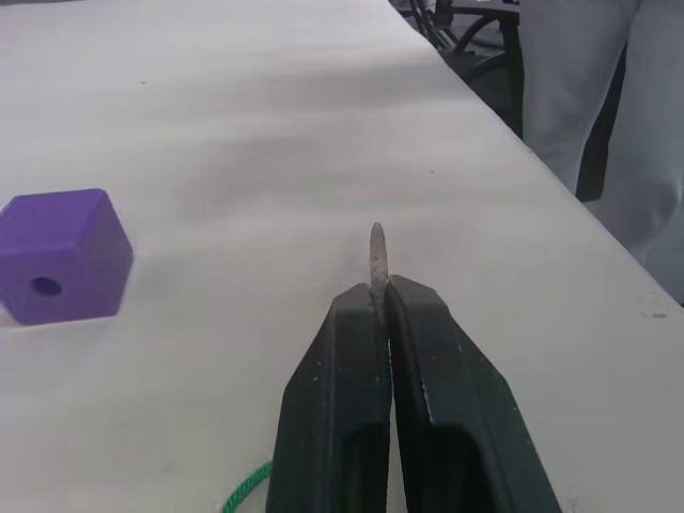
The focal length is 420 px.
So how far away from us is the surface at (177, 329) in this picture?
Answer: Approx. 127 mm.
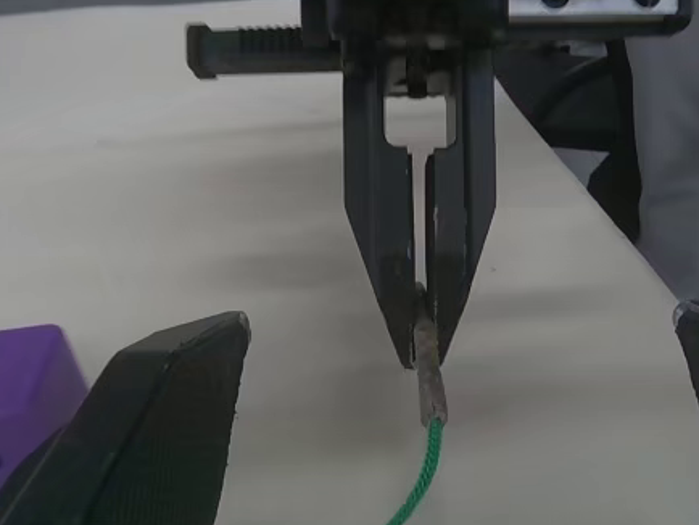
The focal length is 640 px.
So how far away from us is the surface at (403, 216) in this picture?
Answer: Approx. 137 mm.
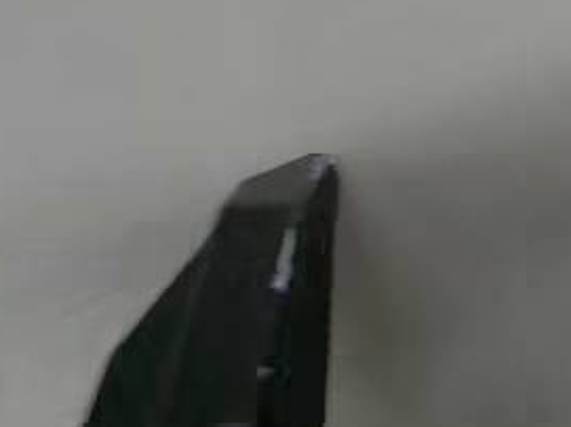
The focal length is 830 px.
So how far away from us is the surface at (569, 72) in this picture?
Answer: Approx. 97 mm.
